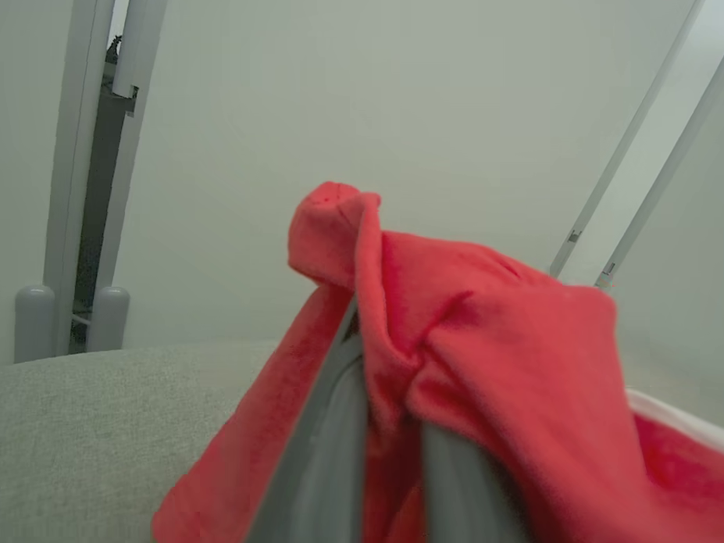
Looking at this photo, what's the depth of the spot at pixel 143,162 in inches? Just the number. 18.9
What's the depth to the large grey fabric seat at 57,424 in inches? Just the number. 8.8
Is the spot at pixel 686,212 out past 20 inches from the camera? yes
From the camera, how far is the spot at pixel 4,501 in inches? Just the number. 7.1
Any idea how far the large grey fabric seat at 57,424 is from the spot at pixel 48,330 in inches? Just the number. 14.8
